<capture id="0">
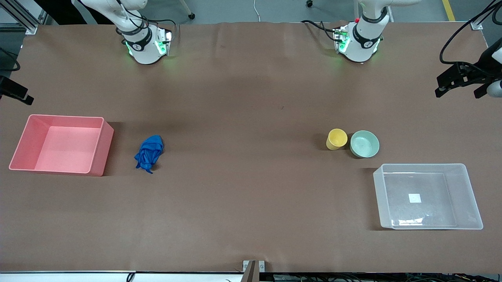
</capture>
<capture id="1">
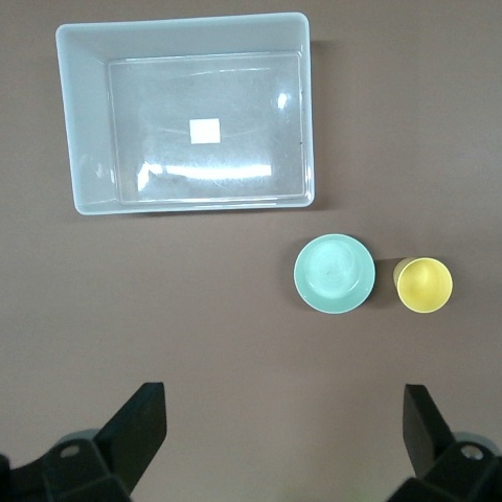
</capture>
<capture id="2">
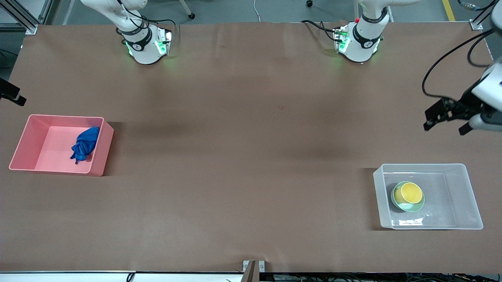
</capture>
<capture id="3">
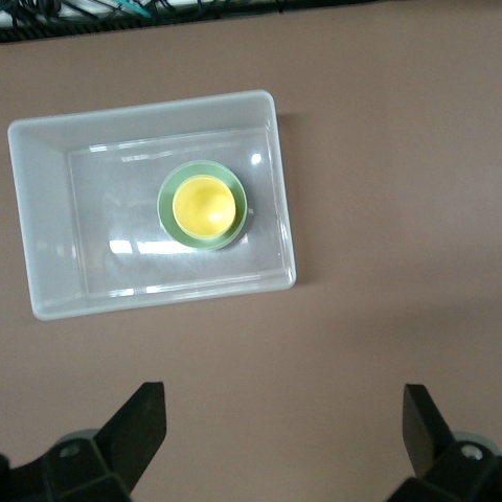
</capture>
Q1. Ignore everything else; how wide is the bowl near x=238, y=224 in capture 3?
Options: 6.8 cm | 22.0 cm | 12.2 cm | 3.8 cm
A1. 12.2 cm

